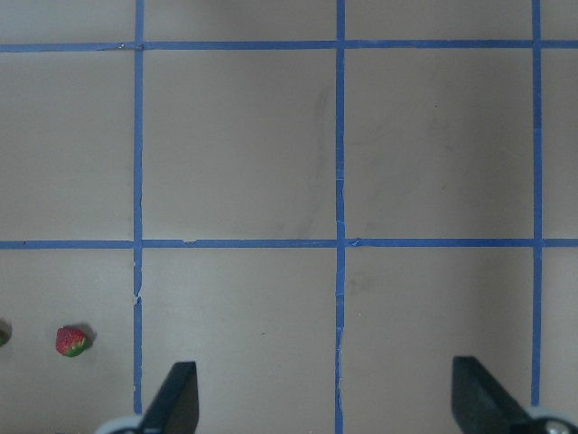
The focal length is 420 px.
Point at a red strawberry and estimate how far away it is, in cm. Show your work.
Position in the image: (70, 339)
Edge pixels: (71, 327), (71, 356)
Size in pixels = 356 − 327 = 29 px
Physical size ≈ 3.3 cm
Distance = focal length × physical size ÷ size in pixels = 420 × 3.3 ÷ 29 = 47.8 cm
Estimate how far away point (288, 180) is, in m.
0.502
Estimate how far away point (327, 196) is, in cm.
50.2
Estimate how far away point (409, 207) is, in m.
0.501
